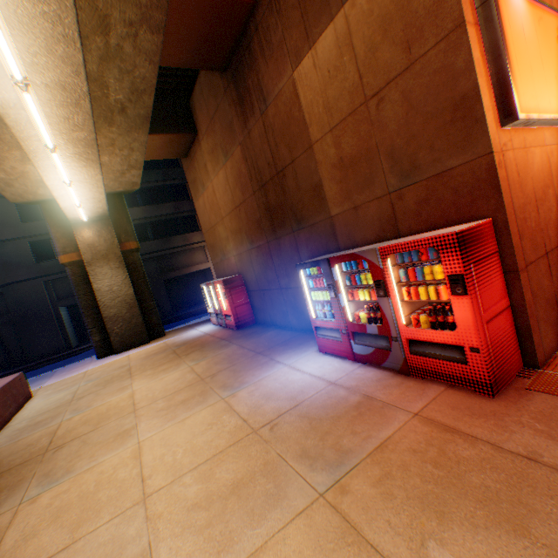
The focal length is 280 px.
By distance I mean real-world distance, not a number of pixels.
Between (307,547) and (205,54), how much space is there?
9361mm

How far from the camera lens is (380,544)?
211 cm

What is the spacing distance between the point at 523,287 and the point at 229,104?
27.3ft

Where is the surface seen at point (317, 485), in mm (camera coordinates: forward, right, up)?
(2787, 388, -2060)

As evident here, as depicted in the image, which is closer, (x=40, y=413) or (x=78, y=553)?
(x=78, y=553)

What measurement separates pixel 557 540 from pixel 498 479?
1.66 ft

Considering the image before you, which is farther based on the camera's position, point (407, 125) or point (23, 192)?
point (23, 192)

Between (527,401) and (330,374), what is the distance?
270 centimetres

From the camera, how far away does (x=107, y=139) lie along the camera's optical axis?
26.0 feet

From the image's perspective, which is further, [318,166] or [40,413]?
[40,413]

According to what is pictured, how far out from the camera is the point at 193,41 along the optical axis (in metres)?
6.52

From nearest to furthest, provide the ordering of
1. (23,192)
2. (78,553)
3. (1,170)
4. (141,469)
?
(78,553) → (141,469) → (1,170) → (23,192)

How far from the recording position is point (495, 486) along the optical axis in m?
2.30

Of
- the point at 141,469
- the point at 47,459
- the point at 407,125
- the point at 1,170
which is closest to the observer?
the point at 141,469

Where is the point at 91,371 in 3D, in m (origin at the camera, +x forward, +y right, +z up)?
(10.67, -7.15, -3.55)

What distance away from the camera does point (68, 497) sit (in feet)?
12.1

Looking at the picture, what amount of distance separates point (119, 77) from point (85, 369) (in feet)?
35.3

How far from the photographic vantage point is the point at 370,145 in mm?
4680

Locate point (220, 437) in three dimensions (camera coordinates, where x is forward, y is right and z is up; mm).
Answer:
(4070, -859, -2309)

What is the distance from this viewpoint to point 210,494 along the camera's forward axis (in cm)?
305

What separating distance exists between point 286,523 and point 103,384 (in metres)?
8.13

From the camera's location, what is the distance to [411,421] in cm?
329

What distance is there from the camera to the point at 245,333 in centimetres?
987
